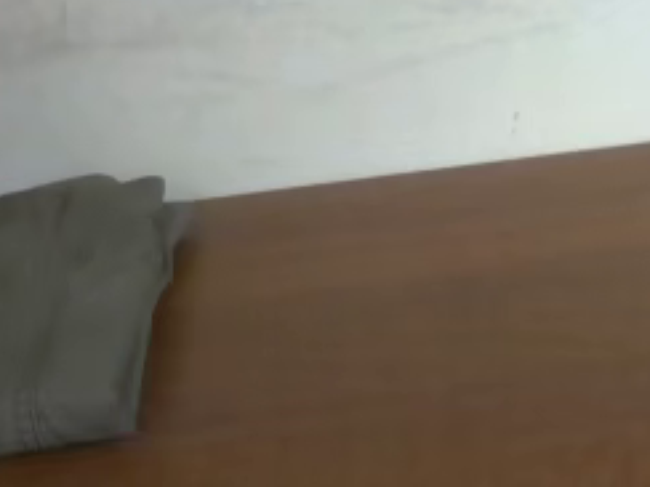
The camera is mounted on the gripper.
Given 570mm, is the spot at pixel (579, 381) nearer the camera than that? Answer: Yes
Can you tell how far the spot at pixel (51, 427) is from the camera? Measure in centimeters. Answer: 40.6cm
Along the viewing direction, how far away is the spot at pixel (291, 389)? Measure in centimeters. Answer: 42.7cm
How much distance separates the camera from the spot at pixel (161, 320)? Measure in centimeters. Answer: 50.5cm
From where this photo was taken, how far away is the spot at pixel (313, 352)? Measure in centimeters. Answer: 45.4cm
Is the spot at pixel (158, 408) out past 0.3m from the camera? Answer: Yes
